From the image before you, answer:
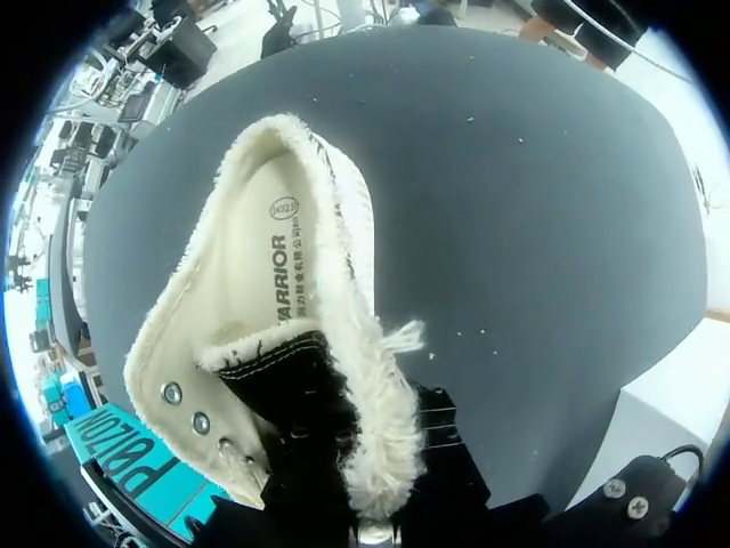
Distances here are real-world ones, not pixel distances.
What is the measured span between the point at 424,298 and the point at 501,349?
0.061 m

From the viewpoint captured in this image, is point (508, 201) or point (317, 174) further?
point (508, 201)

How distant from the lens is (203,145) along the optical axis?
14.6 centimetres

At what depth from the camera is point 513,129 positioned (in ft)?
0.402

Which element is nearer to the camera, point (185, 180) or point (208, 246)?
point (208, 246)

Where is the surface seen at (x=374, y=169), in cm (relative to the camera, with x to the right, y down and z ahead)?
(0.2, -6.7, 13.4)

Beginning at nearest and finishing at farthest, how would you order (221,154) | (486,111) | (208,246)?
(208,246) < (486,111) < (221,154)

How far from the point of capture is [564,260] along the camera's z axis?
12.4cm

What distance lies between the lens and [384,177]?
0.437ft

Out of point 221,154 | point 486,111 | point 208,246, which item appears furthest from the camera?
point 221,154

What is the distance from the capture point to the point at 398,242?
13.5 cm

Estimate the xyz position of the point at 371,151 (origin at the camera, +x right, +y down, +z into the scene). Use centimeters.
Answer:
(0.0, -8.0, 13.3)

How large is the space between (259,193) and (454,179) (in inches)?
4.29

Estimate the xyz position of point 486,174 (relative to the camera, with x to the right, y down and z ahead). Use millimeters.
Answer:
(71, -67, 127)

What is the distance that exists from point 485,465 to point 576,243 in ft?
0.597

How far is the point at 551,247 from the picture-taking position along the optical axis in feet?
0.409

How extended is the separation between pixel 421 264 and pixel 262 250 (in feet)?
0.277

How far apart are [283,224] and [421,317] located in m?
0.090

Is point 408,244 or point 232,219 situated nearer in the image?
point 232,219

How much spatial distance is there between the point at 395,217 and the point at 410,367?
0.291ft

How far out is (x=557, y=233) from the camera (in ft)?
0.406

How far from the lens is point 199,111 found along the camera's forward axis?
147 mm

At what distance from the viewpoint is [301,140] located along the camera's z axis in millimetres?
88
